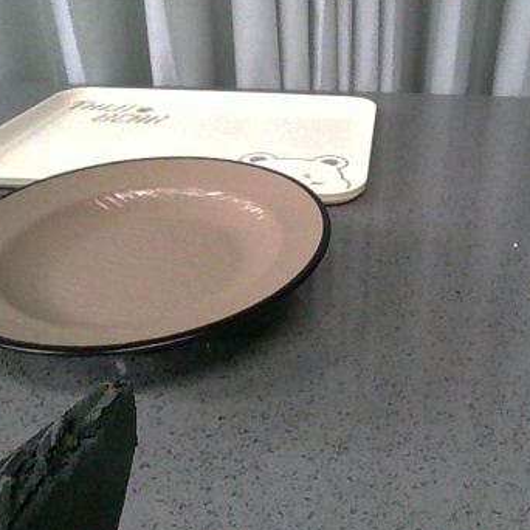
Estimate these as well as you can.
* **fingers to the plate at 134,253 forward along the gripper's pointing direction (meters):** 0.27
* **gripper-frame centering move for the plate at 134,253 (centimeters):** left: 13; down: 12
